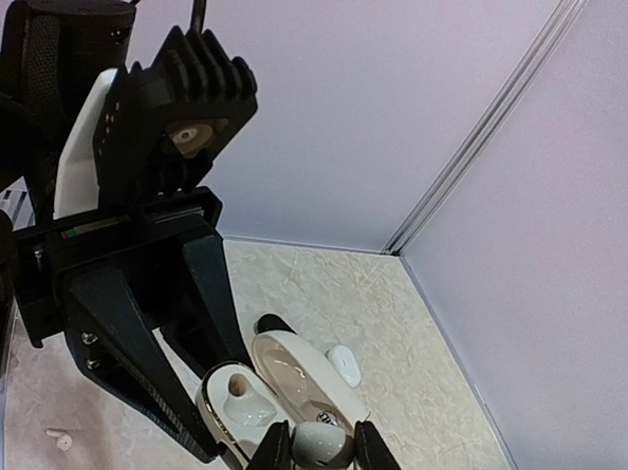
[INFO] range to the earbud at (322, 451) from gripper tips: 11 millimetres
